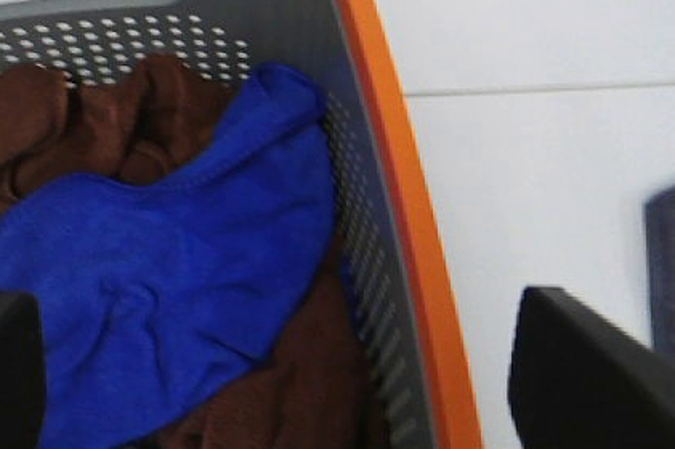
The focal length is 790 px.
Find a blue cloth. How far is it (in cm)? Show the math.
Location: (169, 284)
Edge pixels: (32, 194), (152, 430)
Apparent span = √((152 − 32)² + (430 − 194)²) = 265 px
Actual span ≈ 12.4 cm
Depth = focal length × actual span / apparent span = 790 × 12.4 / 265 = 37.0 cm
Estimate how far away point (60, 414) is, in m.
0.36
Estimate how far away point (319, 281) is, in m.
0.37
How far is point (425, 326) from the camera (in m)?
0.24
